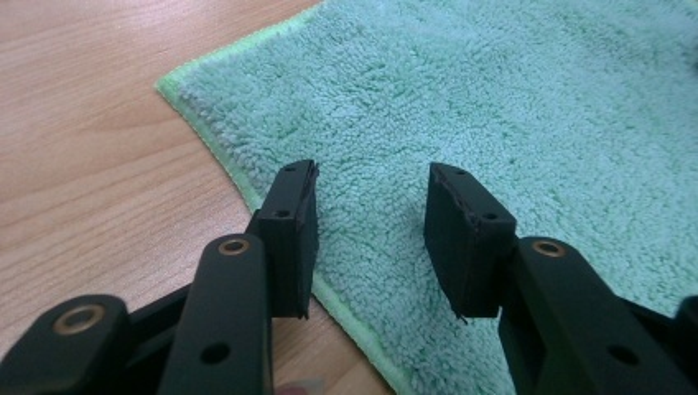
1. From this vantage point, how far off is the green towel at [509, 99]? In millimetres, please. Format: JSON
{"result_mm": 136}
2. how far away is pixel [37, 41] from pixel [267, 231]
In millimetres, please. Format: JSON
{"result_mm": 119}
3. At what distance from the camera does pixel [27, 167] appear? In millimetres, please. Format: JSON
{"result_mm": 104}
